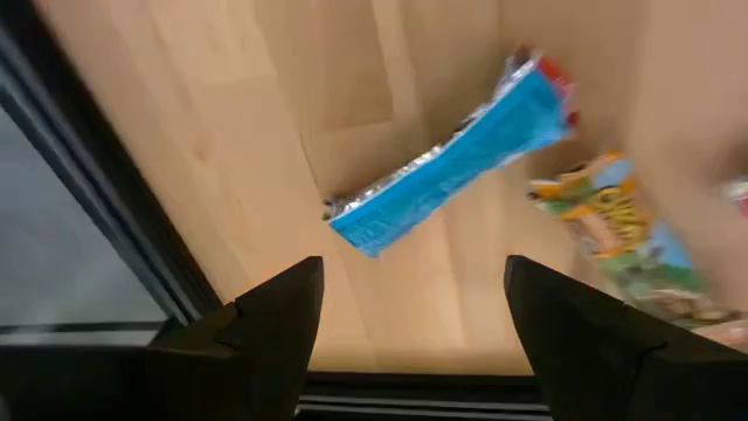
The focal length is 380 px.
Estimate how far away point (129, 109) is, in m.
0.187
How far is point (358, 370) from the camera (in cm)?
27.0
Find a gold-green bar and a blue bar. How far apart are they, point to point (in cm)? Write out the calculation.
Gold-green bar: at (618, 234), depth ≈ 16.3 cm
Blue bar: at (450, 164), depth ≈ 14.3 cm
Gap across the image ≈ 8.2 cm
Depth gap = 16.3 − 14.3 = 2.0 cm
Distance = √(gap across the image² + depth gap²) = √(8.2² + 2.0²) = 8.4 cm
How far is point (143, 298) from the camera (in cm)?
168.6
